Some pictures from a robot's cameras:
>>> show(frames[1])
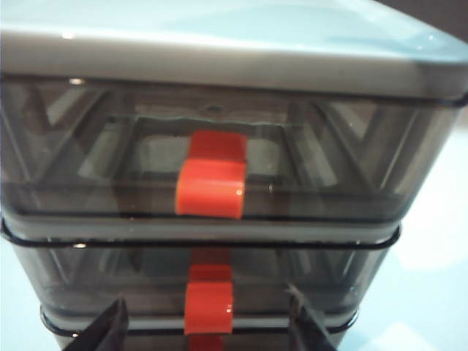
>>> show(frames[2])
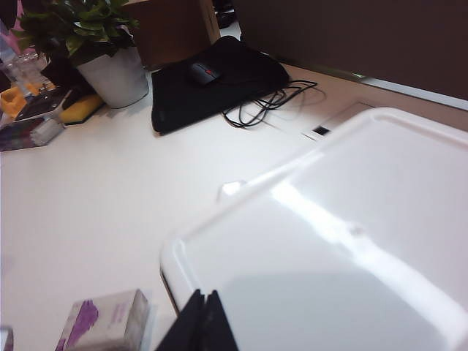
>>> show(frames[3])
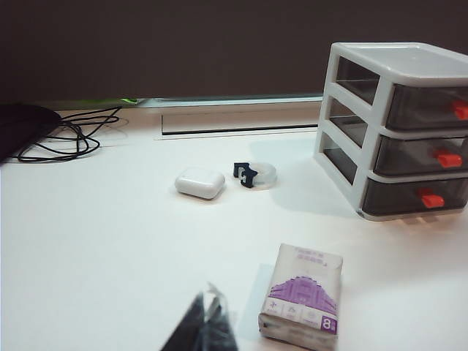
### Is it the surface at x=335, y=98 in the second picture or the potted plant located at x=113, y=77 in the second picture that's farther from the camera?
the potted plant located at x=113, y=77 in the second picture

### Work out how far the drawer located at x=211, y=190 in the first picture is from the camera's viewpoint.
86 mm

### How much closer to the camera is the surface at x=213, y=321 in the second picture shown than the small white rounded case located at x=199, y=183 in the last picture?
305 mm

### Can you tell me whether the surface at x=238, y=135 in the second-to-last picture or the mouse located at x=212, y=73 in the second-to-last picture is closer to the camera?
the surface at x=238, y=135 in the second-to-last picture

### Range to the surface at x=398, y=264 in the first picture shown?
242 mm

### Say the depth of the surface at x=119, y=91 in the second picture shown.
825 mm

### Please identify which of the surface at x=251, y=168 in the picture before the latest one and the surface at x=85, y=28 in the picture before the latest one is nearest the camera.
the surface at x=251, y=168 in the picture before the latest one

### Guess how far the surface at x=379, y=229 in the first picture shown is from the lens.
112 mm

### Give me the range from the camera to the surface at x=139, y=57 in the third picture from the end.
80 mm

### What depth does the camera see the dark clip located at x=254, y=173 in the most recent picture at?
416 mm

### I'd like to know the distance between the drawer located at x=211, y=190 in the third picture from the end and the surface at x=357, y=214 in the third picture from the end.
52 mm

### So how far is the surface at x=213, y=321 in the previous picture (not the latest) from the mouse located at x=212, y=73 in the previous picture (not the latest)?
701 mm

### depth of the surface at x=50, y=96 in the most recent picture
610 mm

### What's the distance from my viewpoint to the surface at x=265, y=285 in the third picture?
287 mm

